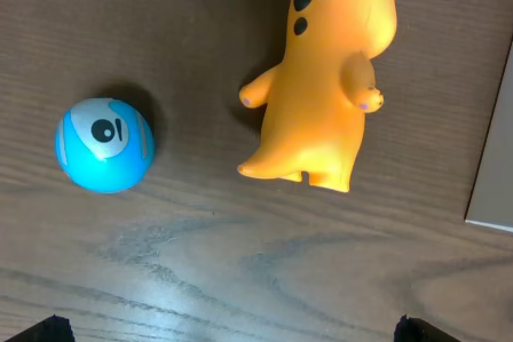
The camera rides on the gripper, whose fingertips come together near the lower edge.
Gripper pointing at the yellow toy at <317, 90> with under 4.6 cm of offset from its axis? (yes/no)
No.
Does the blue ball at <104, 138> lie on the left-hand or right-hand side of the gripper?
left
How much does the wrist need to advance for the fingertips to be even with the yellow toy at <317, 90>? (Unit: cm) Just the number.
14.6
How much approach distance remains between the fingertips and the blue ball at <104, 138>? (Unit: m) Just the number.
0.132
